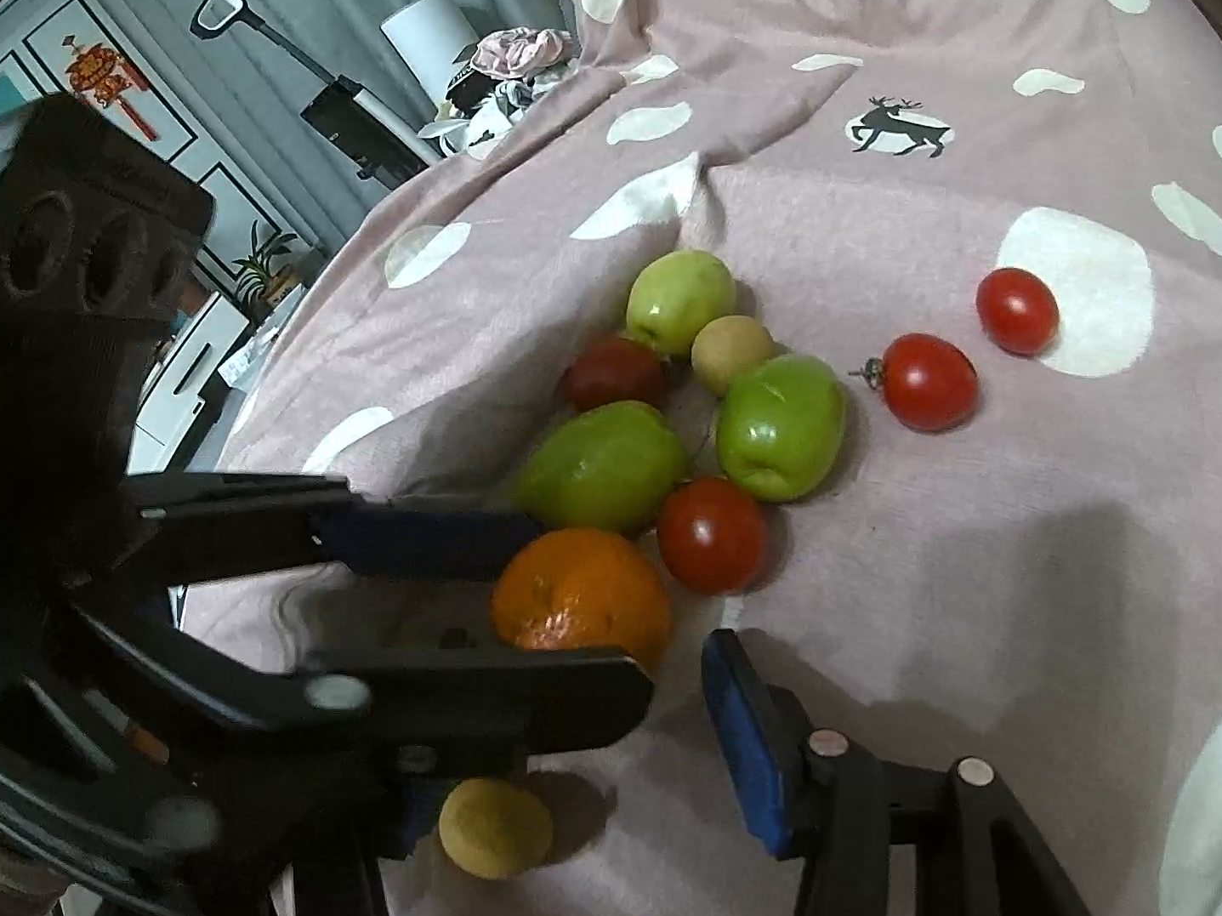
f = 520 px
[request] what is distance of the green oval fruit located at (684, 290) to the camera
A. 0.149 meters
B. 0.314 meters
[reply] A
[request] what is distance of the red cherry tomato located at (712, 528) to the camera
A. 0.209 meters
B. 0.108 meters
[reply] B
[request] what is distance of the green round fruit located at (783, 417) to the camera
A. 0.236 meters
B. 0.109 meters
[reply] B
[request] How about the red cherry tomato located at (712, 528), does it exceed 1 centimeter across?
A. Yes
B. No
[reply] A
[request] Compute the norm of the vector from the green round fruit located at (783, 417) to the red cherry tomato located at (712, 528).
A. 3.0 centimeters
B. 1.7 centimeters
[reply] A
